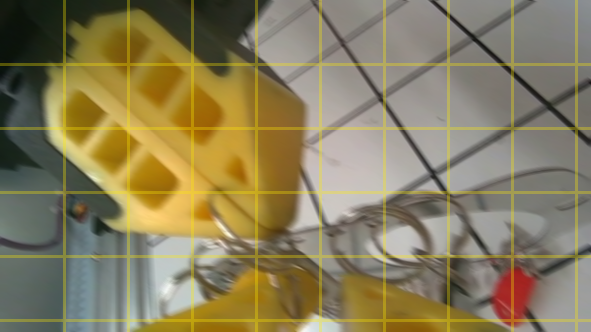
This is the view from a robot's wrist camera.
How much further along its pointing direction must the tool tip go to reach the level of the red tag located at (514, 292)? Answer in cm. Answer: 11.0 centimetres
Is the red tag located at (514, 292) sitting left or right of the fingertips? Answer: right
